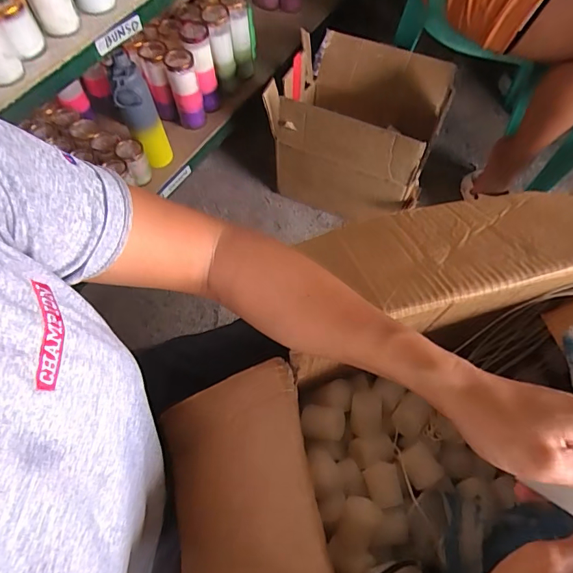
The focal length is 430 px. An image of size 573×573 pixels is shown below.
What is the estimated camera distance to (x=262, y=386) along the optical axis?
1.189 ft

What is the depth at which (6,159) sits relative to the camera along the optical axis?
227 millimetres

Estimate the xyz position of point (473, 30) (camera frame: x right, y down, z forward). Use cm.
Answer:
(41.8, -57.2, 95.5)

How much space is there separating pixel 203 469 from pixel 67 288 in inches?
8.12

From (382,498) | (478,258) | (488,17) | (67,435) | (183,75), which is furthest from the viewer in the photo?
(183,75)

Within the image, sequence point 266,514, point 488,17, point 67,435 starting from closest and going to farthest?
point 67,435
point 266,514
point 488,17

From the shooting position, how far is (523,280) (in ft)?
1.261

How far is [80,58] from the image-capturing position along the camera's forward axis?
0.733 meters

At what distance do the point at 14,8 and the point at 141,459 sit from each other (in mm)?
730

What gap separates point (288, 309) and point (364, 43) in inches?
45.09

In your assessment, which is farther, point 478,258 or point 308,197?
point 308,197

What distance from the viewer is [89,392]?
26.0cm

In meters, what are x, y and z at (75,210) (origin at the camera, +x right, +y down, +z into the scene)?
(-0.129, -0.046, 0.260)

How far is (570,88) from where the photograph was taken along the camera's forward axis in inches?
36.69

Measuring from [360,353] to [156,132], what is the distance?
933 mm

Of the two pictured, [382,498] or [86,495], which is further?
[382,498]

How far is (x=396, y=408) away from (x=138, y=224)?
0.367m

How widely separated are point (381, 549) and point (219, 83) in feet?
4.044

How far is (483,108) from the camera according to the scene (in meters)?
1.511

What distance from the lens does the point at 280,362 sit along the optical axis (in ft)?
1.192

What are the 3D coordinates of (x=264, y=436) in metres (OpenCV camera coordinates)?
(-0.018, 0.123, 0.350)

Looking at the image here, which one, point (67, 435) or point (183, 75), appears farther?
point (183, 75)

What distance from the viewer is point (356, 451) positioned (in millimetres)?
505
